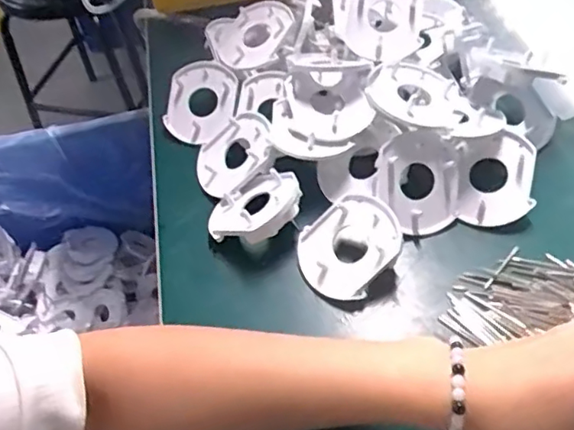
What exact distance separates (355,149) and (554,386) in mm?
221

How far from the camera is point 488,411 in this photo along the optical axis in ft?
0.821

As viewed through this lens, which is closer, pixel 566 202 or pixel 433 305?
pixel 433 305

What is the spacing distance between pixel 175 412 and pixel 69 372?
0.185 feet

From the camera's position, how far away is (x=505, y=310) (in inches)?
14.06

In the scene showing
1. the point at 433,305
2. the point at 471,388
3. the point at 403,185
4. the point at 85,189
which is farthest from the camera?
the point at 85,189

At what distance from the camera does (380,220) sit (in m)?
0.370

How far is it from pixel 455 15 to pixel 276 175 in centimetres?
19.5

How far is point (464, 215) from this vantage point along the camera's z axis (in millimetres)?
398

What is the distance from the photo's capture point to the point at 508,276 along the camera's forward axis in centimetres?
37.1

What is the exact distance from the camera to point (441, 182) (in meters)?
0.400

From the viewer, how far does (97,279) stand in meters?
0.819

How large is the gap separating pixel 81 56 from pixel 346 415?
165.4 centimetres

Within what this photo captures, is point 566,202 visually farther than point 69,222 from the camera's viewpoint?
No

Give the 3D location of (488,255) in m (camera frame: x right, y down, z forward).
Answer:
(0.134, 0.027, 0.382)

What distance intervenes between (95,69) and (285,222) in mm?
1545

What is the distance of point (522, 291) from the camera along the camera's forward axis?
364 mm

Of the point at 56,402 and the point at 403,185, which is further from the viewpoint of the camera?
the point at 403,185

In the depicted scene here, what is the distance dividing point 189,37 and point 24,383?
58.3 centimetres

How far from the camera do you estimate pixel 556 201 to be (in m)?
0.414

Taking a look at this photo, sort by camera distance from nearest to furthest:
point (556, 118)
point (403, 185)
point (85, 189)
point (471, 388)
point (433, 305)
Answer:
point (471, 388) < point (433, 305) < point (403, 185) < point (556, 118) < point (85, 189)

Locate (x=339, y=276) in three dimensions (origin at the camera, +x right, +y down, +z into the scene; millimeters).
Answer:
(34, 40, 373)

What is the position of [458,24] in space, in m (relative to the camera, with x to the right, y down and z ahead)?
(0.135, -0.151, 0.450)
